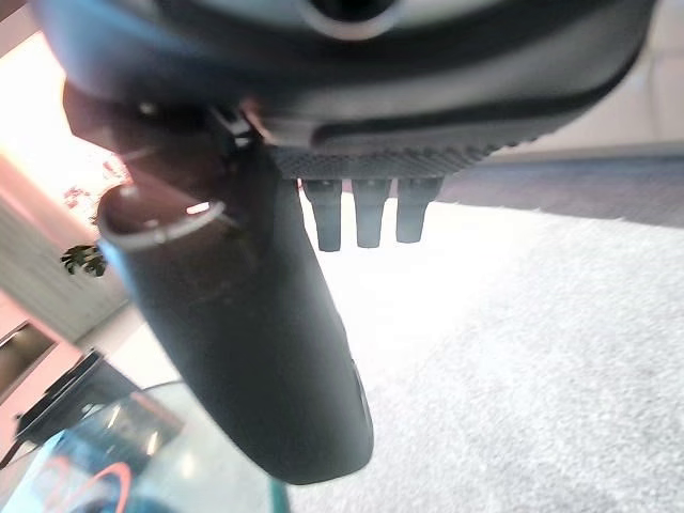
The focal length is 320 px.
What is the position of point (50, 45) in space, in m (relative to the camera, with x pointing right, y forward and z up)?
(-0.038, 0.042, 0.030)

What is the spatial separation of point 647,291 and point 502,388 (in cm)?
24.5

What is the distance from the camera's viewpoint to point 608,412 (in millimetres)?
371

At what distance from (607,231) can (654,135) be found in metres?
0.174

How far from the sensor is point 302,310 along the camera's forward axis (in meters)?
0.061

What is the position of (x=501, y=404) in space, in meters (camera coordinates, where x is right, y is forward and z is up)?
(0.230, 0.460, -0.190)

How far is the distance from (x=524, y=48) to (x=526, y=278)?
672 mm

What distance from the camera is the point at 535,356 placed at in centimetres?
48.3

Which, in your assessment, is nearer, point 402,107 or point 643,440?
point 402,107

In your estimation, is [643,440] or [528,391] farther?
[528,391]

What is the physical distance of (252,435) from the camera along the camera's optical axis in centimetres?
6.8

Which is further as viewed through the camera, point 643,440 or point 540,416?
point 540,416

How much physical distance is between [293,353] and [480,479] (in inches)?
18.09

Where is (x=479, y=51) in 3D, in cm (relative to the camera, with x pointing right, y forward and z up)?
(1.8, 4.2, 2.9)

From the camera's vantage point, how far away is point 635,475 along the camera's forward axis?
0.314 m

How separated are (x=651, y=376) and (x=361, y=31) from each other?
1.681 ft

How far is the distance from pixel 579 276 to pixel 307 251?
638mm

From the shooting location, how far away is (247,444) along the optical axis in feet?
0.229

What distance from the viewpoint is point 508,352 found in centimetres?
51.9

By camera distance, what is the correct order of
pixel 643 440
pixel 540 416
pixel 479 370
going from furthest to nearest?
1. pixel 479 370
2. pixel 540 416
3. pixel 643 440

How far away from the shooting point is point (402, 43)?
4.2cm

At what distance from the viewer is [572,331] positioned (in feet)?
1.562

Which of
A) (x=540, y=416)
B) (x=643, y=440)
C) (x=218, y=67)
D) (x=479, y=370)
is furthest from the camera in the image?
(x=479, y=370)
